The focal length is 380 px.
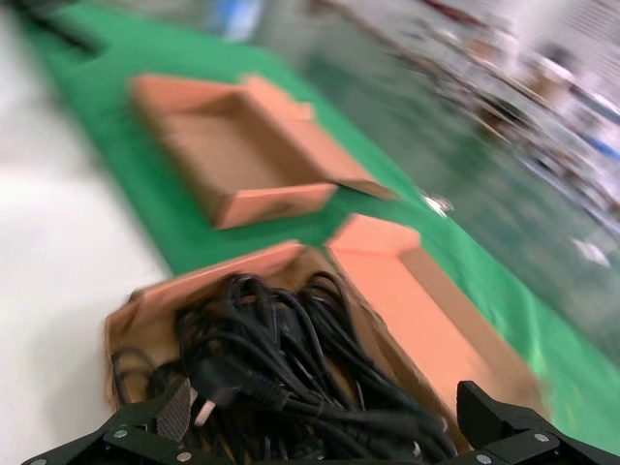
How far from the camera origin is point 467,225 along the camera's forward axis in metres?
2.559

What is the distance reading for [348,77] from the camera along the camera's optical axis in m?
3.918

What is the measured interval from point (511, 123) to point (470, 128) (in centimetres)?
59.0

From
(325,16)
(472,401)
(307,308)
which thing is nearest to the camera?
(472,401)

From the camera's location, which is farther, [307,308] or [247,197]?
[247,197]

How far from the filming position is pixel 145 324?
296 mm

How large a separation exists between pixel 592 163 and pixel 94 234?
5171 millimetres

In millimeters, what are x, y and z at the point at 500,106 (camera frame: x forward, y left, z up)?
(4684, -2343, 1596)

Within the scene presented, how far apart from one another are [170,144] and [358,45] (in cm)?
524.2

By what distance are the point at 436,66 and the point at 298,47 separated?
2160 mm

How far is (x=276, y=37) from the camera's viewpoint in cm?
387.9

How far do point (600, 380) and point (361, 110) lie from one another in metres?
3.070

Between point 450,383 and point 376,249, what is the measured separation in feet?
0.611

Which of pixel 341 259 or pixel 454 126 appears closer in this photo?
pixel 341 259

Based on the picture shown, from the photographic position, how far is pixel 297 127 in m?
0.715

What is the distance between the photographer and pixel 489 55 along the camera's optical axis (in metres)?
4.648

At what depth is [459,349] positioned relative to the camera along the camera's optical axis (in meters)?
0.455

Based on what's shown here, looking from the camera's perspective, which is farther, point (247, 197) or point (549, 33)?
point (549, 33)

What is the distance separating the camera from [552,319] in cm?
62.8

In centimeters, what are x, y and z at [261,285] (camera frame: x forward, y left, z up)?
(34.3, 4.6, -4.6)

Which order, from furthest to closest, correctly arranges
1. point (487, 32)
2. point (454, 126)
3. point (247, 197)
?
point (487, 32) > point (454, 126) > point (247, 197)

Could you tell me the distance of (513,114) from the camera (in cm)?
459.8

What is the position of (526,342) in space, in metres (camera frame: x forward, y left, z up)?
(0.538, -0.307, -0.155)
